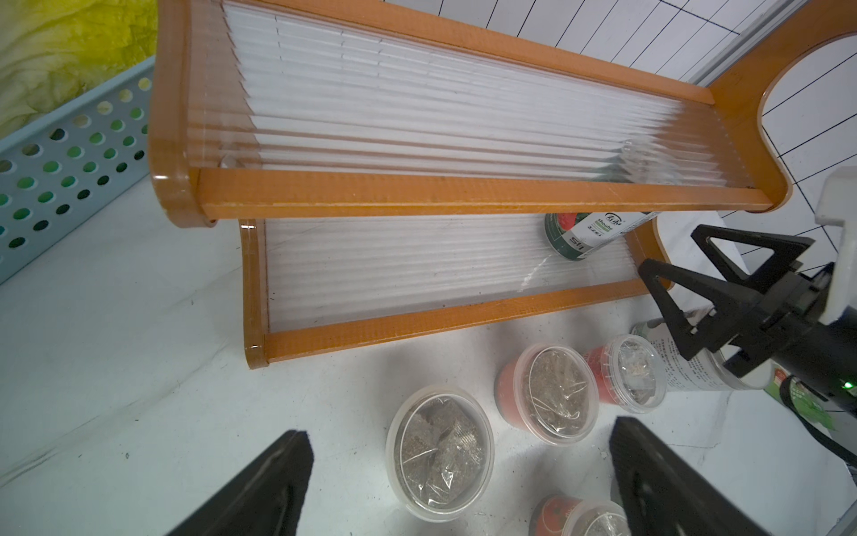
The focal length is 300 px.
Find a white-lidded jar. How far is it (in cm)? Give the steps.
Pixel: (435, 395)
Endpoints: (385, 453), (494, 453)
Apparent span = 494 - 385 = 109 px
True span ~ 8.0 cm
Distance = focal length * true span / apparent span = 300 * 8.0 / 109 = 22.0 cm
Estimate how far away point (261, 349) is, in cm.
21.4
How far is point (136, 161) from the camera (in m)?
0.236
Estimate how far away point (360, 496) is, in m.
0.236
